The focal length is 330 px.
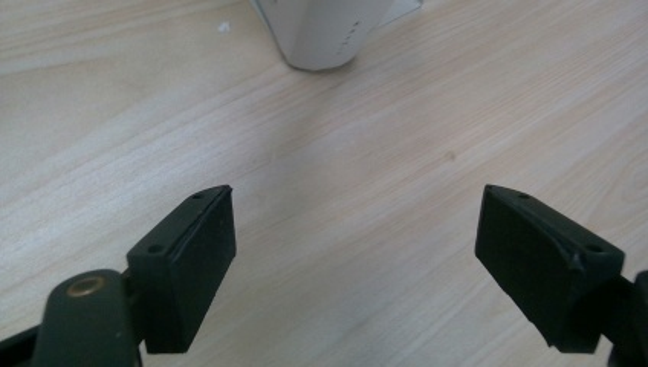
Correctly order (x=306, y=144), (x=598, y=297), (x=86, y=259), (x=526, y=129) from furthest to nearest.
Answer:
(x=526, y=129) > (x=306, y=144) > (x=86, y=259) > (x=598, y=297)

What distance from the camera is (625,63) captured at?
0.224m

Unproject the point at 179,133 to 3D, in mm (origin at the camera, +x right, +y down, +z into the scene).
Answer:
(-61, -21, 139)

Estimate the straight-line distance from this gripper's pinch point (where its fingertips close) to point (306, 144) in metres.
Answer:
0.051

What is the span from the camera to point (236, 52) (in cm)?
15.1

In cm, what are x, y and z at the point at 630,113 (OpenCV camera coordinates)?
(20.3, -4.6, 21.9)

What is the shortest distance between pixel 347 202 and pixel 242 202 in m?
0.048

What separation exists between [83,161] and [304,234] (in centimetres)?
9.3

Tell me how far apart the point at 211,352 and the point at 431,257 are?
0.351ft

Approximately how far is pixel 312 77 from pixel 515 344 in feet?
0.557

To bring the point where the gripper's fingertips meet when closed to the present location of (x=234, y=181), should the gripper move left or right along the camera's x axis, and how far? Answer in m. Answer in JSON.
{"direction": "left", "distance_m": 0.048}

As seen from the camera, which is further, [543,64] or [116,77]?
[543,64]

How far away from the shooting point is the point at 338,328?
0.478 feet

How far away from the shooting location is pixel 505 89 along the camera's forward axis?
191 mm

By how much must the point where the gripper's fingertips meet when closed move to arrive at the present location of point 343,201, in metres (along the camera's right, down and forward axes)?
(-0.001, 0.001, 0.041)

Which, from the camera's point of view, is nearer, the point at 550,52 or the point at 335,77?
the point at 335,77

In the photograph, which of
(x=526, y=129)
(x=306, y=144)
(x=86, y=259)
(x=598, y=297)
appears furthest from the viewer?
(x=526, y=129)

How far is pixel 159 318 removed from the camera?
0.066 m

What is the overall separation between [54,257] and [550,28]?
0.288 metres

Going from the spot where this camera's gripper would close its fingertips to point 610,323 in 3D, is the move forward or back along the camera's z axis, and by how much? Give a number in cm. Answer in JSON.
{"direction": "back", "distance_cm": 5.0}

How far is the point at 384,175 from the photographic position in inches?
6.39

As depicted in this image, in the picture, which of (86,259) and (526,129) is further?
(526,129)

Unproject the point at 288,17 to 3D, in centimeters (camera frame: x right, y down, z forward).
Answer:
(-1.5, -6.9, 13.6)

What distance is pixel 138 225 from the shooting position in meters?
0.130

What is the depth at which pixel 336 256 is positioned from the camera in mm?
150

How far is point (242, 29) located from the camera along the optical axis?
0.502 feet

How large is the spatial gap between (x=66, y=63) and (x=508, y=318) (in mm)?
233
